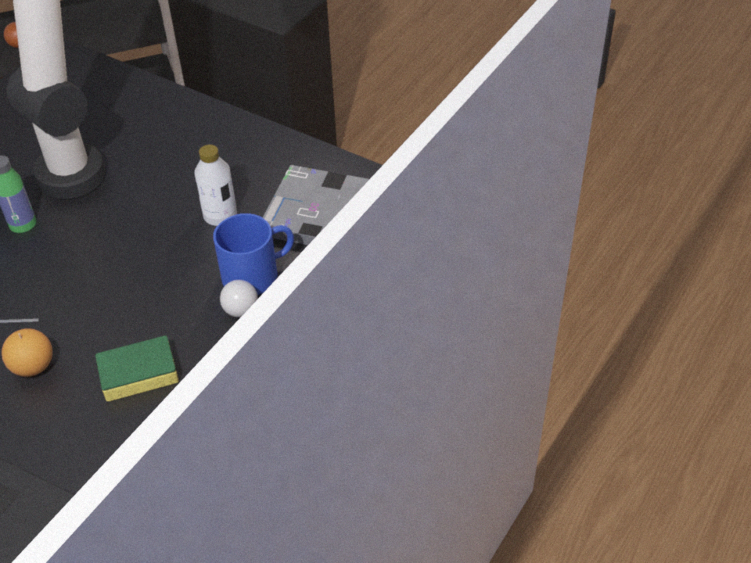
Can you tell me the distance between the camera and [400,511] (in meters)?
1.46

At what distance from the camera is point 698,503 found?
2252 mm

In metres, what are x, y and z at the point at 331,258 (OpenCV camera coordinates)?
(-0.040, -0.021, 0.948)

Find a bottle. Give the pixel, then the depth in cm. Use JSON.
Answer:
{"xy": [214, 186], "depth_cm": 167.7}

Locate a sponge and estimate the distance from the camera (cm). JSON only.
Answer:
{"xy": [136, 368], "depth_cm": 149.9}

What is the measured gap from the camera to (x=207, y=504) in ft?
3.04

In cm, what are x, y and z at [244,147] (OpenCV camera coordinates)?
(-23.5, -24.1, 187.6)

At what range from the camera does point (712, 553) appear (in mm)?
2172

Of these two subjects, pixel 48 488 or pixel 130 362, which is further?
pixel 130 362

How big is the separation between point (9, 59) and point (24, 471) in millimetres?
1263

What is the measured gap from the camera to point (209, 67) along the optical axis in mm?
2800

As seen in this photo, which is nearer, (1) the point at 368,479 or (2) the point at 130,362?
(1) the point at 368,479

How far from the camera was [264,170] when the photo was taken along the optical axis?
6.008 feet

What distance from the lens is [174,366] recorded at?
1.50 metres

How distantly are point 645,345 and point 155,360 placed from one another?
142.9 centimetres

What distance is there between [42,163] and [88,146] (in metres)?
0.08

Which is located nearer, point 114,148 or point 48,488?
point 48,488

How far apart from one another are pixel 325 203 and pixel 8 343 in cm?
54.8

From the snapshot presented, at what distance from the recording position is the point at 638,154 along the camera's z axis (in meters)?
3.03
